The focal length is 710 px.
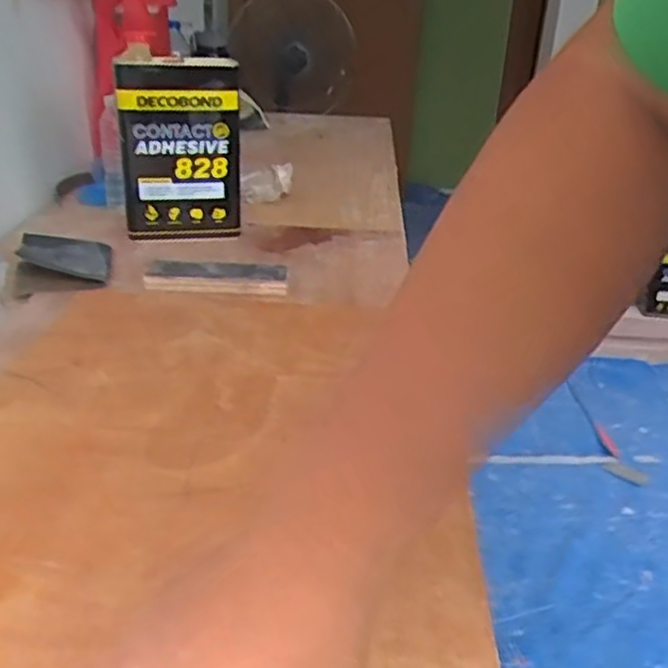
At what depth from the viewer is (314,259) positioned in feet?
3.320

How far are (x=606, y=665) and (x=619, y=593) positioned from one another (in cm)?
17.3

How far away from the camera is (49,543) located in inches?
18.01

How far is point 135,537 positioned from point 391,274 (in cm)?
54.5

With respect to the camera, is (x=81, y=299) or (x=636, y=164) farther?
(x=81, y=299)

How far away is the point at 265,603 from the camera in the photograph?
0.239 metres

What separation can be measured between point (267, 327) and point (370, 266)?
257mm

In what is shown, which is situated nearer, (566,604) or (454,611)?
(454,611)

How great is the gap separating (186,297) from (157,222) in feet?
0.837

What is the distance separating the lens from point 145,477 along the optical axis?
523 mm

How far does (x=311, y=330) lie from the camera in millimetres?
754

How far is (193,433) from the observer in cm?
57.6

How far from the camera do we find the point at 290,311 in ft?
2.667

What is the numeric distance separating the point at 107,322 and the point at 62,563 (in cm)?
35.7

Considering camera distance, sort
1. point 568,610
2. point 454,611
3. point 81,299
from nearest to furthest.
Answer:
point 454,611 < point 81,299 < point 568,610

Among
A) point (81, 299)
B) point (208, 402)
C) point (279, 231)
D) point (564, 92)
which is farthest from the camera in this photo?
point (279, 231)

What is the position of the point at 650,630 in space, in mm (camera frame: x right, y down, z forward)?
(553, 519, 1246)

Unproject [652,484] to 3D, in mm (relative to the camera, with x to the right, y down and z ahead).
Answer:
(726, 343, 1623)

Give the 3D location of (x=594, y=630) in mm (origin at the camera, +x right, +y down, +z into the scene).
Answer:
(454, 516, 1240)

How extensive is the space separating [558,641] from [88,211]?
1100 mm

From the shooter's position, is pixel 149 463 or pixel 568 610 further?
pixel 568 610

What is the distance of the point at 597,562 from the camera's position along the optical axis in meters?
1.376

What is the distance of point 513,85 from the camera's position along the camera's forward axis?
8.831 feet
